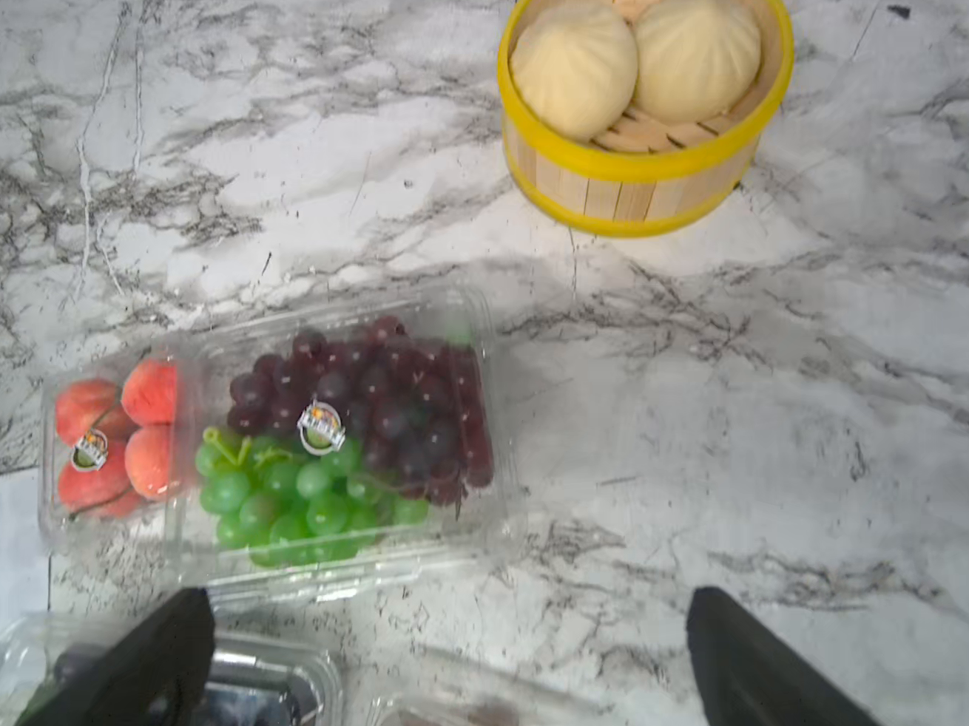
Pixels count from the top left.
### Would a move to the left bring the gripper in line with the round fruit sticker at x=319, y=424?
yes

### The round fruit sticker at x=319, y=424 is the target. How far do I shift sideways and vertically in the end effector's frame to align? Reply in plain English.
Aligning the claw with the round fruit sticker at x=319, y=424 in gripper coordinates takes 64 mm to the left and 50 mm down.

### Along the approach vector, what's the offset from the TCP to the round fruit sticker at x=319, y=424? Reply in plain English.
The axial distance from the jaws to the round fruit sticker at x=319, y=424 is 129 mm.

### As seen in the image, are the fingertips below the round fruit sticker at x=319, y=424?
Yes.

